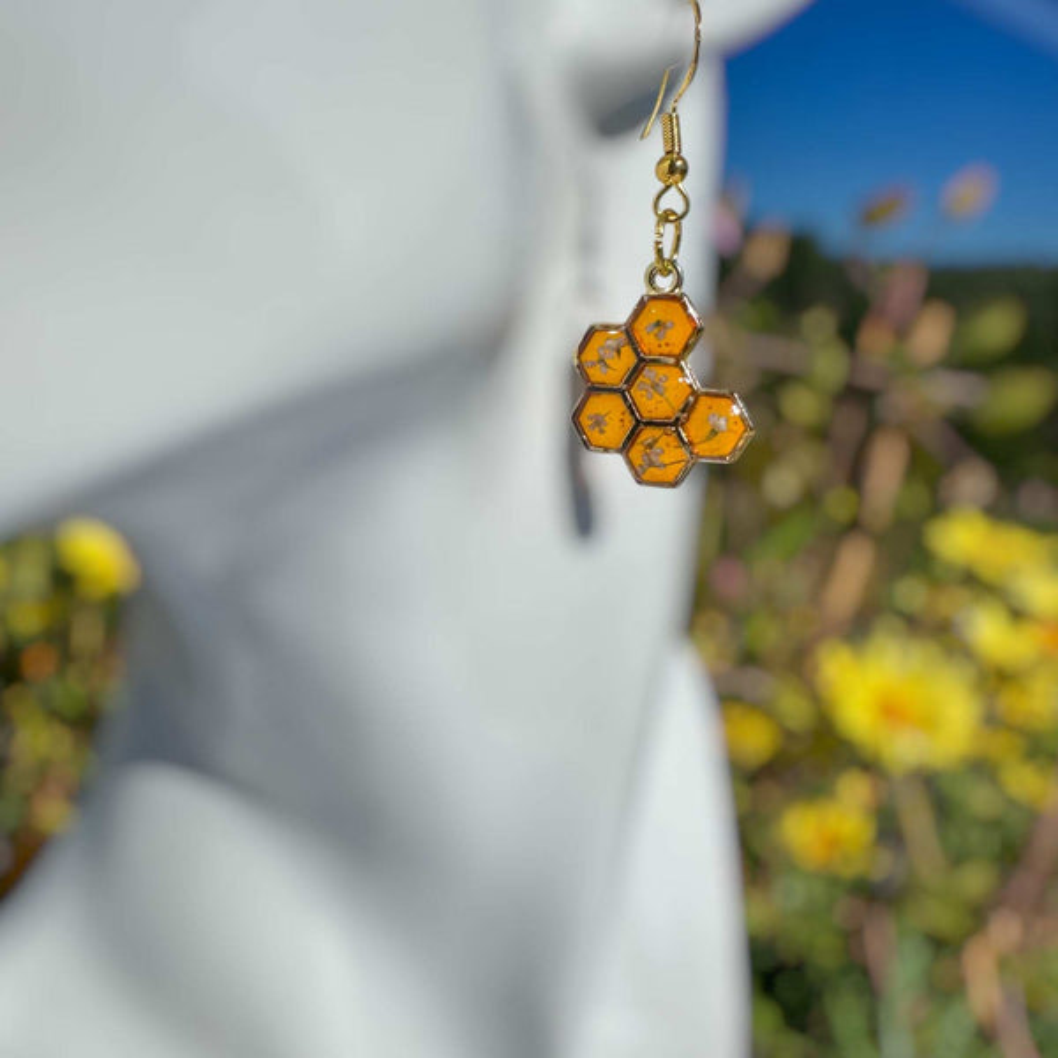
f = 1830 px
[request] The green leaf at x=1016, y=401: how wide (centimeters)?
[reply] The real width of the green leaf at x=1016, y=401 is roughly 2.0 cm.
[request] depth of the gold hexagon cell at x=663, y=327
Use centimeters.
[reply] Along the camera's viewing axis, the gold hexagon cell at x=663, y=327 is 23.7 cm out.
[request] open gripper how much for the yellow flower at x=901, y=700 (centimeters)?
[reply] To fit around the yellow flower at x=901, y=700, the fingers should spread 4.5 cm.
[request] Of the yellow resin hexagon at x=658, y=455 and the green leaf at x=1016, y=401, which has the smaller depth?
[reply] Comparing the yellow resin hexagon at x=658, y=455 with the green leaf at x=1016, y=401, the nearer to the camera is the yellow resin hexagon.
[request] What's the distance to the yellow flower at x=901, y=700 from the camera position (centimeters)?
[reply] Measured from the camera, the yellow flower at x=901, y=700 is 46.8 cm away.
